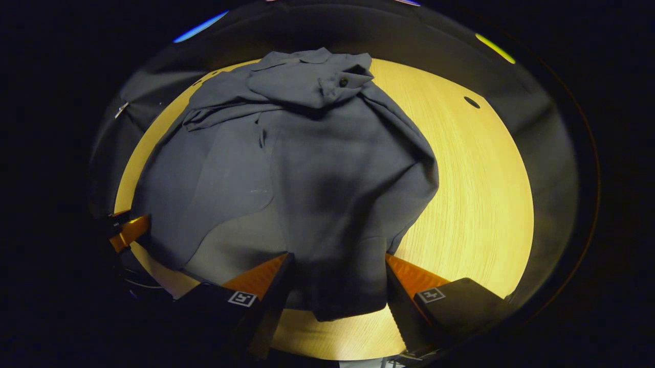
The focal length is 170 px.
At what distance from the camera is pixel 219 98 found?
0.191 metres

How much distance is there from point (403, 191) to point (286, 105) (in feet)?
0.643

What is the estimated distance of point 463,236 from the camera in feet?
0.466

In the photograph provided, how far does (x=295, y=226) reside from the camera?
0.489ft

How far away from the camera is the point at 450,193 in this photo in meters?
0.166

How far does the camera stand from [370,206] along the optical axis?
0.500 ft

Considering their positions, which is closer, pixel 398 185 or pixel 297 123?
pixel 398 185

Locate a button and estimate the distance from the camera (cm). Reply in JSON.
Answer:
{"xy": [343, 82], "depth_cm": 16.4}

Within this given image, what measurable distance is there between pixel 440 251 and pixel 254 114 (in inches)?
12.89

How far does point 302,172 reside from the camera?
0.172 metres

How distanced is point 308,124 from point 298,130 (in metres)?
0.018

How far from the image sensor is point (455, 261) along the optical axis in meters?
0.131

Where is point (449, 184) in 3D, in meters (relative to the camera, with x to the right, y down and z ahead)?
(0.156, -0.005, 0.170)

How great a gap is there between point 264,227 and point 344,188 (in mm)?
91

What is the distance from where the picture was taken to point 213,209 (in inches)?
5.99

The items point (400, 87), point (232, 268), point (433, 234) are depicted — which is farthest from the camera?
point (400, 87)

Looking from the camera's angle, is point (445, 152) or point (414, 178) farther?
point (445, 152)

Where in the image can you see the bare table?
(471, 194)

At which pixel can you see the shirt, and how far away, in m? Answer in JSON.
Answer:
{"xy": [307, 174], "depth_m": 0.171}

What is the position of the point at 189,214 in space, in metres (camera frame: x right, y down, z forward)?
(-0.175, 0.038, 0.149)
